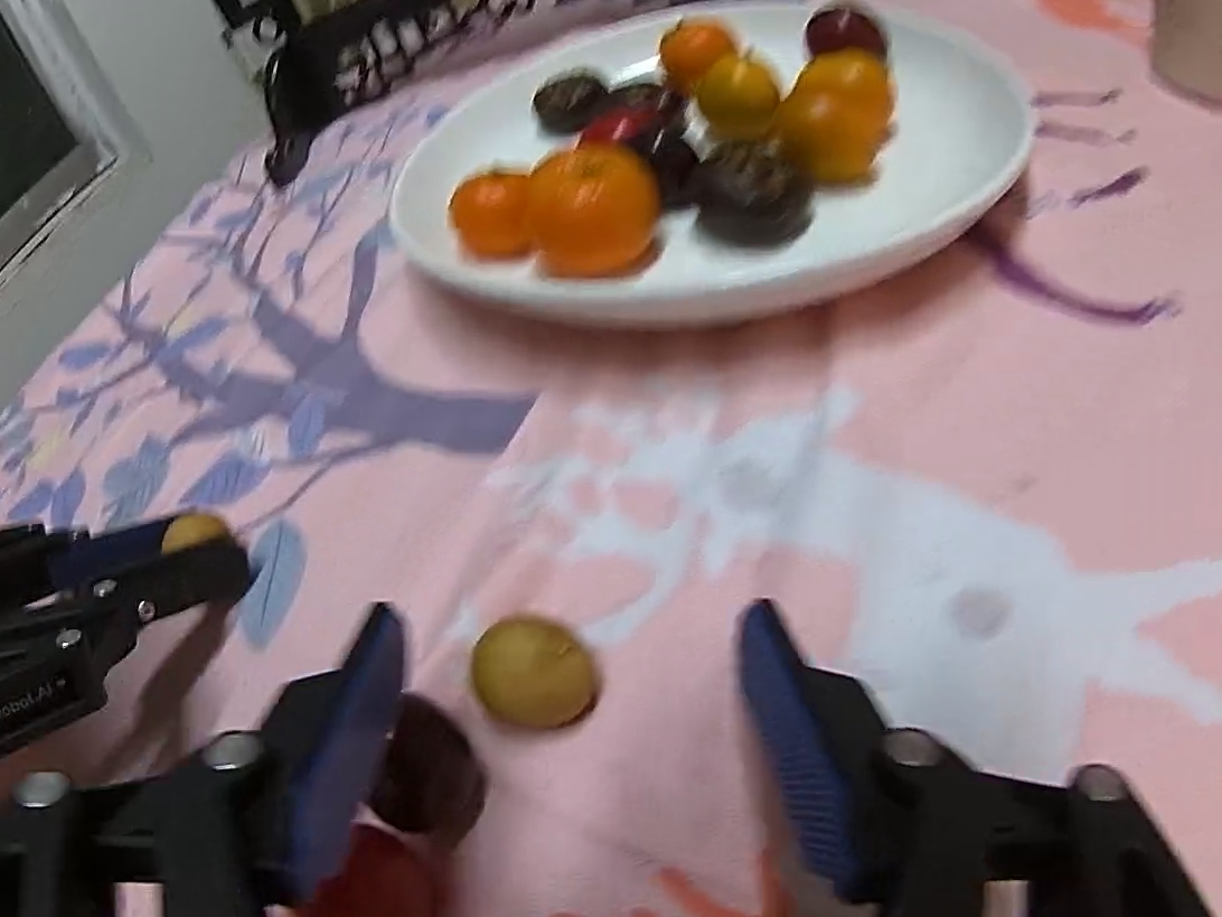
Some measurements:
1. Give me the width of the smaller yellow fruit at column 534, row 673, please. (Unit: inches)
About 1.1 in.
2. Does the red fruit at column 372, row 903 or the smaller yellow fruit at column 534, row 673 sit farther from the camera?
The smaller yellow fruit.
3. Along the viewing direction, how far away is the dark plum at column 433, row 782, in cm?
About 12.2 cm.
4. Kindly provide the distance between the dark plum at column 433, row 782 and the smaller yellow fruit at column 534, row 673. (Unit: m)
About 0.031 m.
